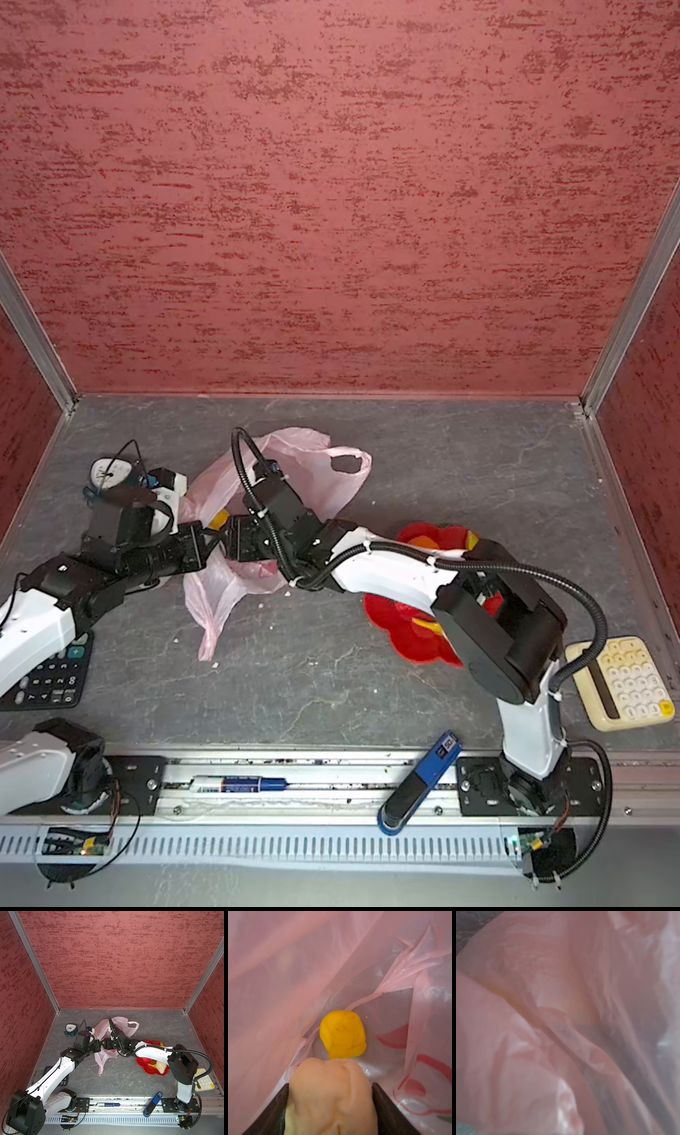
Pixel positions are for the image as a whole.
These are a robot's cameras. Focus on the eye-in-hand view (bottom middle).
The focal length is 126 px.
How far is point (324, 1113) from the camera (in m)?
0.083
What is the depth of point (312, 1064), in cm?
10.1
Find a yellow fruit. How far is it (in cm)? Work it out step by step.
Position in the image: (342, 1035)
Endpoints: (321, 1038), (364, 1030)
Size in the image = sqrt((364 - 321)^2 + (1038 - 1030)^2) = 44 px
Real size: about 6.0 cm
Depth = focal length * real size / size in the image = 126 * 6.0 / 44 = 17.2 cm
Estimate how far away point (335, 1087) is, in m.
0.089
